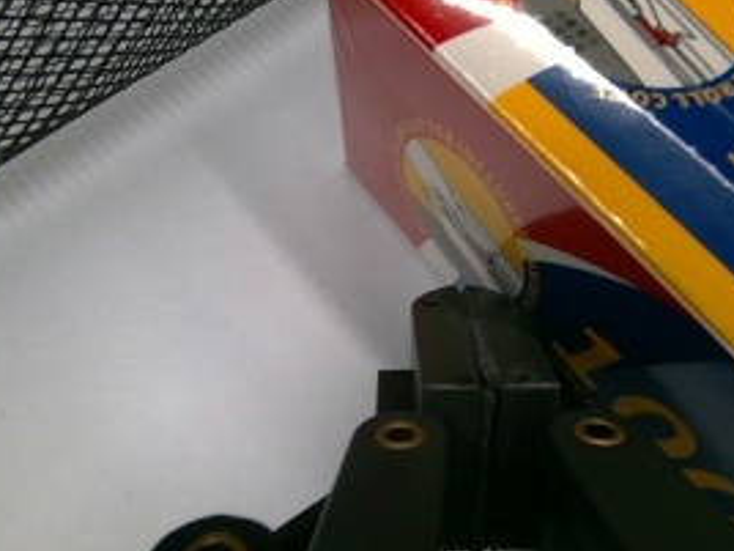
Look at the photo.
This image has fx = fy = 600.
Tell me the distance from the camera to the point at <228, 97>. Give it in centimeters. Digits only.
14.3
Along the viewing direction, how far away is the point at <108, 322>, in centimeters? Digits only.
12.1
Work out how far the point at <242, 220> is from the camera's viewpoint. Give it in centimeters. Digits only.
12.9
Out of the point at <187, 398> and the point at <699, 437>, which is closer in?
point at <699, 437>
